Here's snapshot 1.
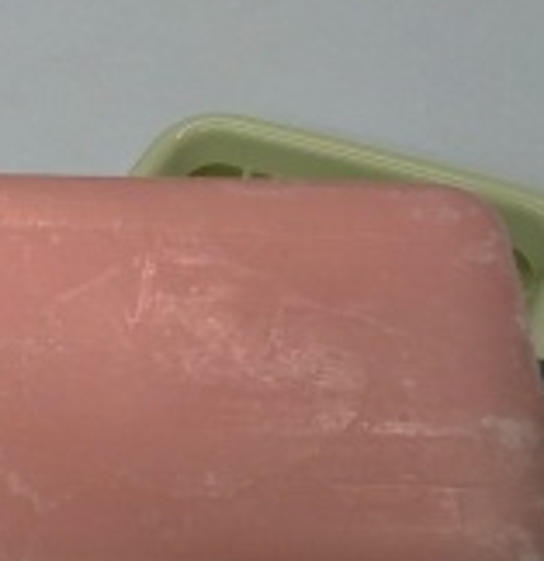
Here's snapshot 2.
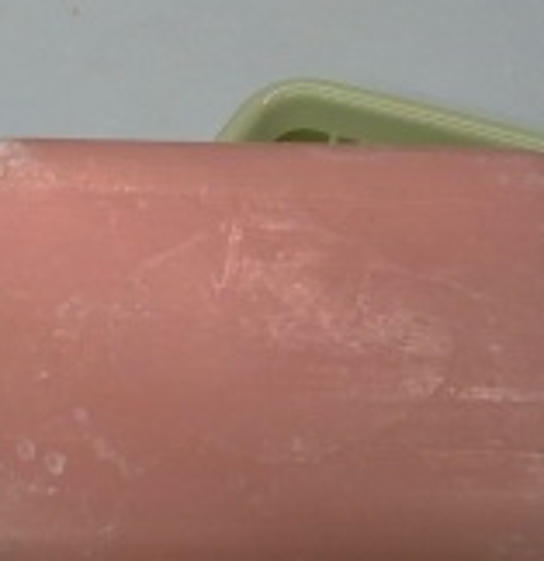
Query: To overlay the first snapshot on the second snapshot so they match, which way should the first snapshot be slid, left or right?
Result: Right
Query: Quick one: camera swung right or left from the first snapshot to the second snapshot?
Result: Left
